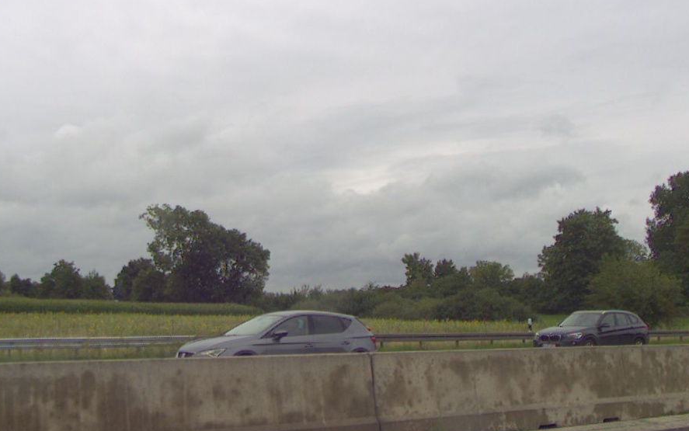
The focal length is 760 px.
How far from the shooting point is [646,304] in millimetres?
80772

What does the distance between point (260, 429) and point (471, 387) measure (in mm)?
2763

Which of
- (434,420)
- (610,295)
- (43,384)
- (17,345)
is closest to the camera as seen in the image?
(43,384)

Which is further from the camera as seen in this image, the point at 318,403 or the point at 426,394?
the point at 426,394

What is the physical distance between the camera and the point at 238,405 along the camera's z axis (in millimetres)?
6682

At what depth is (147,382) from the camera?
6.18 metres

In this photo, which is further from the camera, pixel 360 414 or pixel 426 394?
pixel 426 394

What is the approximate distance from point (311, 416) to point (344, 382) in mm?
512

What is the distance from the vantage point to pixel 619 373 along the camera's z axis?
10.1 m

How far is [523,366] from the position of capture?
29.6 feet

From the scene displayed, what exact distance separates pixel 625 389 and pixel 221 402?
226 inches

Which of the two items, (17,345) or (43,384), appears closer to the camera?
(43,384)

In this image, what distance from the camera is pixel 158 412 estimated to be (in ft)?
20.3

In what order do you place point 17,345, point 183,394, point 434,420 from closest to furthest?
1. point 183,394
2. point 17,345
3. point 434,420

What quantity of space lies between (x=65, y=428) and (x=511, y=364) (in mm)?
5216

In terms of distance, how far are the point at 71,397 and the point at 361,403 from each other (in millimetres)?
2921

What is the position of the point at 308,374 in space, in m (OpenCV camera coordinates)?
(-0.34, 1.46, 7.21)

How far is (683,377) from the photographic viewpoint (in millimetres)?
10894

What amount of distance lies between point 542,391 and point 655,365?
2.26 metres

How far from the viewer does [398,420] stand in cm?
765

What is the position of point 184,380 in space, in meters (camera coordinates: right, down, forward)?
(-1.38, 1.36, 6.36)

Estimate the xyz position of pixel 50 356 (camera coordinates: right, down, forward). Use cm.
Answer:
(-233, 106, 576)

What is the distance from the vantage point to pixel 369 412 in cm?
758
